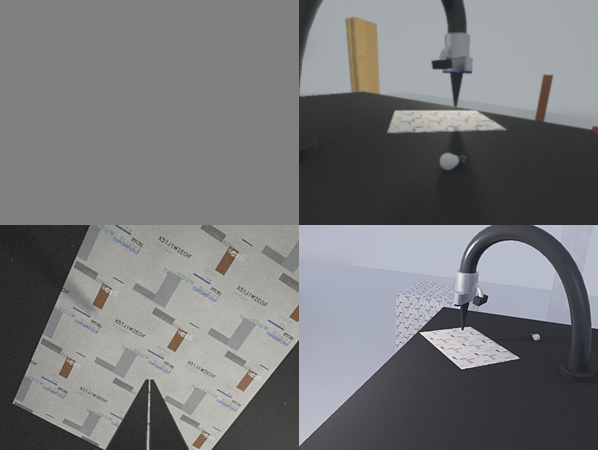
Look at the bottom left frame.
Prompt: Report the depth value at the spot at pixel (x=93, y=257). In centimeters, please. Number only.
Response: 13.4

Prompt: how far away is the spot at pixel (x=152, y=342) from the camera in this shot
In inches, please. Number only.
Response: 5.8

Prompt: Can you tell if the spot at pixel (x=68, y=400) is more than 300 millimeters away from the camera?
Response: No

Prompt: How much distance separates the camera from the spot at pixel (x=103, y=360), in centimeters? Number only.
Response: 15.2

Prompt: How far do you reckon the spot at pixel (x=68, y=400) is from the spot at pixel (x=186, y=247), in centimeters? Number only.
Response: 18.5

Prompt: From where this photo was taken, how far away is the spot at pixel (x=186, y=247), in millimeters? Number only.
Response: 129

